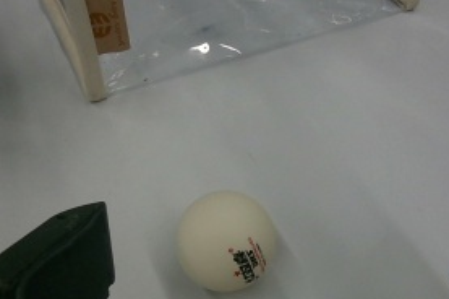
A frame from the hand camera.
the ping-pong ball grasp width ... 1.4 inches.
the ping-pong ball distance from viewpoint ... 5.0 inches.
